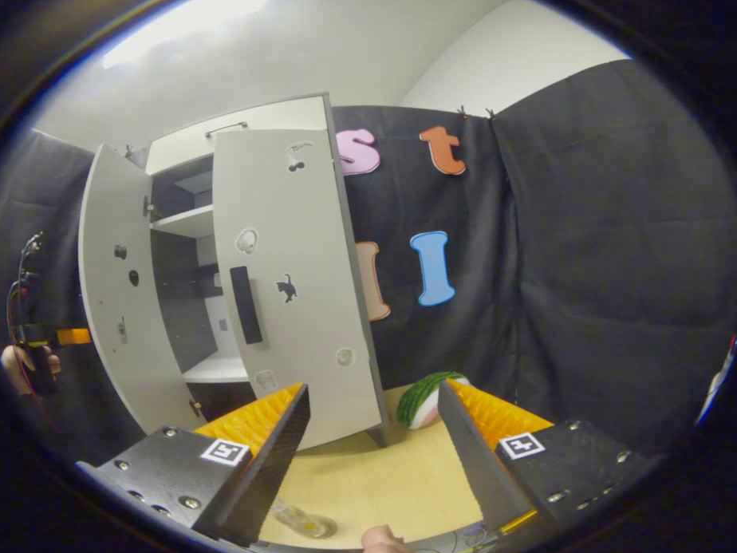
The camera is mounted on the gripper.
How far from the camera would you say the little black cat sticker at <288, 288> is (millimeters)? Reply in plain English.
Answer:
I'd estimate 467 millimetres.
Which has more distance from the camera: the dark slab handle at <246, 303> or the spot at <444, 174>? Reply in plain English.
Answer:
The spot at <444, 174>, it's more distant.
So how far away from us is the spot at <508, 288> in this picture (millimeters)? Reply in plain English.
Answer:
I'd estimate 992 millimetres.
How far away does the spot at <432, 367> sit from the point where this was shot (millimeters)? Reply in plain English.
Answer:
967 millimetres, roughly.
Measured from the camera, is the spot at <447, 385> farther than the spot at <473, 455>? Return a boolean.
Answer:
True
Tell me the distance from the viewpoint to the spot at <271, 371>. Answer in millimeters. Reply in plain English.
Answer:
432 millimetres or so.
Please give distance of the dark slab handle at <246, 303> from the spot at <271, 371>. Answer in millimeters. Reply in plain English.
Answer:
Looks like 157 millimetres.
